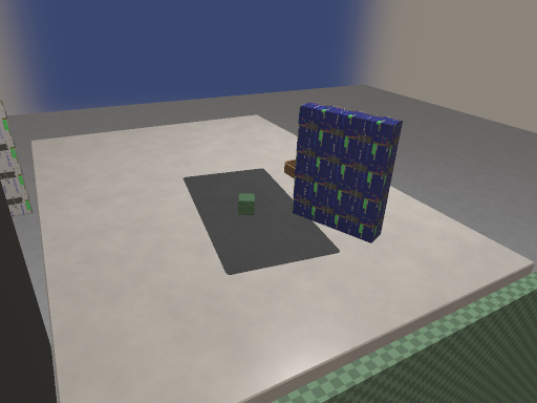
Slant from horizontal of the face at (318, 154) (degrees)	90
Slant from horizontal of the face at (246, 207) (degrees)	90
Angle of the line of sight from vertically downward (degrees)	63
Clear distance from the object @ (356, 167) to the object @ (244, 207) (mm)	83
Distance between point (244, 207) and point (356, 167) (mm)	255
